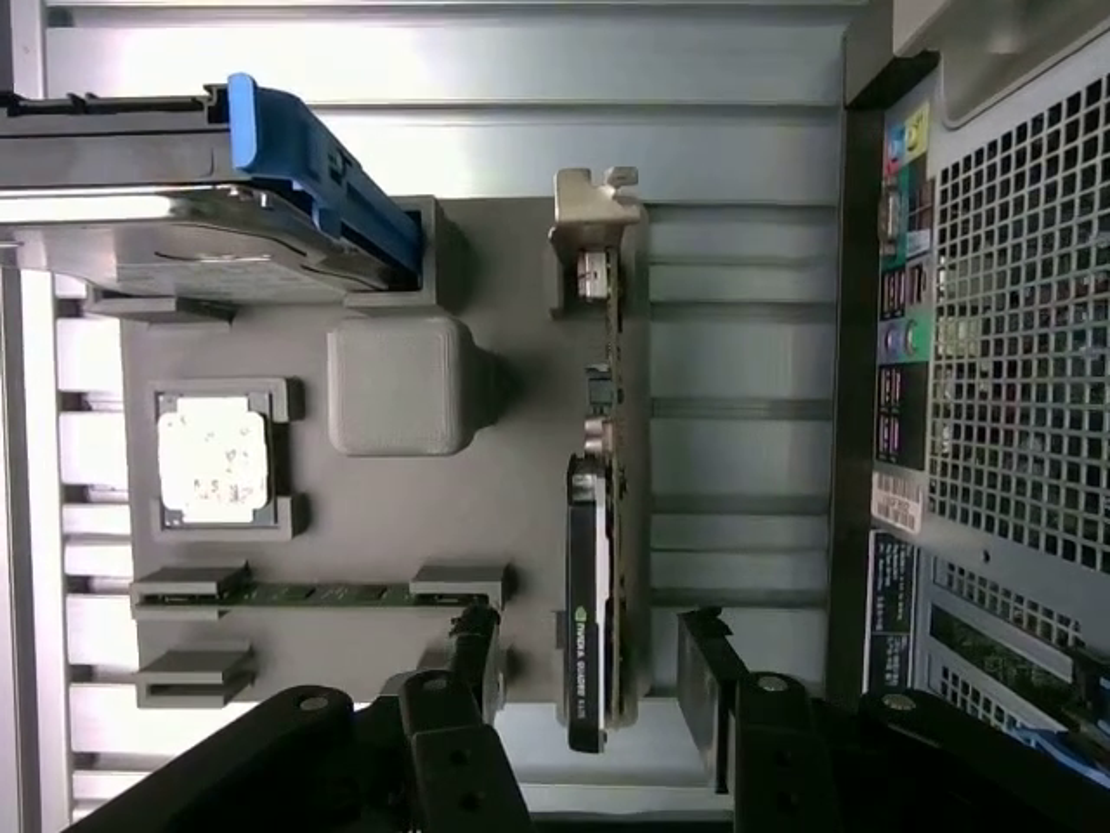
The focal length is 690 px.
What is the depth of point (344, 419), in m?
0.141
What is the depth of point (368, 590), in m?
0.275
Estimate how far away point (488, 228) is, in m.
0.278
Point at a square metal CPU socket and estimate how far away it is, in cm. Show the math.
Location: (221, 443)
Endpoints: (227, 379), (227, 538)
Apparent size = 538 - 379 = 159 px
Physical size ≈ 6.4 cm
Distance = focal length × physical size / apparent size = 690 × 6.4 / 159 = 27.8 cm
